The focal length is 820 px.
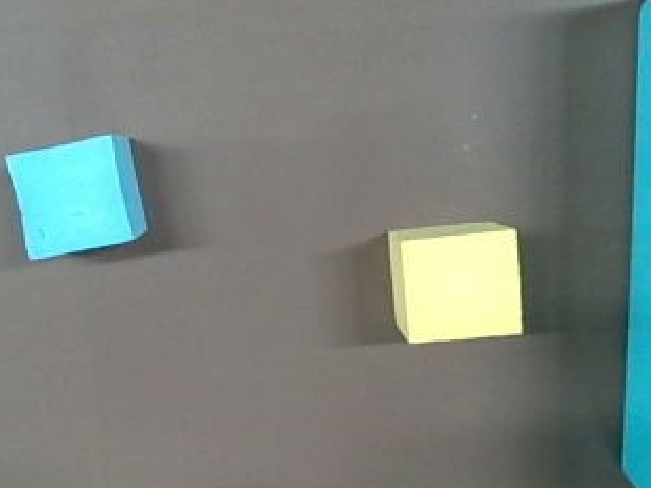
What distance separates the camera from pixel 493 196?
1.739 ft

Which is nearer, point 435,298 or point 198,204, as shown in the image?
point 435,298

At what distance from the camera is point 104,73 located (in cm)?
50.8

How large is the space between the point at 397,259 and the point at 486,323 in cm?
6.3

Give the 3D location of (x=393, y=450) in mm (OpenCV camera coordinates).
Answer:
(45, 138, 543)

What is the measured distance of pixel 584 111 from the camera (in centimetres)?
52.8

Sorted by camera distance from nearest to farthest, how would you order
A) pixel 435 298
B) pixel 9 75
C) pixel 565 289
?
pixel 435 298 → pixel 9 75 → pixel 565 289

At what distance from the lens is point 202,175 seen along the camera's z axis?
0.518 metres

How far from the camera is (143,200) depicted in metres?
0.517

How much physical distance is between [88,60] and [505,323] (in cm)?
29.7

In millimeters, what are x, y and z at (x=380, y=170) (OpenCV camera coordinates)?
(33, -45, 525)

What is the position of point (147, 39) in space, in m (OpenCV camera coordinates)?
(-0.110, -0.125, 0.508)

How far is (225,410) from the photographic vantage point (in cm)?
53.3

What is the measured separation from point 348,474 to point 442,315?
0.141 meters

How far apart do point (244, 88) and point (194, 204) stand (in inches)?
3.10

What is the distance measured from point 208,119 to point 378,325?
0.555 feet

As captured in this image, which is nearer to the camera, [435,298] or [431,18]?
[435,298]

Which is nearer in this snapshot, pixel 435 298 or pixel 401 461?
pixel 435 298

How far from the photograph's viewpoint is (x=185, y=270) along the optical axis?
523 mm

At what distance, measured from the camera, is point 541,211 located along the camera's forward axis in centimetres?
53.3

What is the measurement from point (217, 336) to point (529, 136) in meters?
0.232

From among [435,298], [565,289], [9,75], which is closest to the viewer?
[435,298]

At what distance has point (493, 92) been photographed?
524 mm
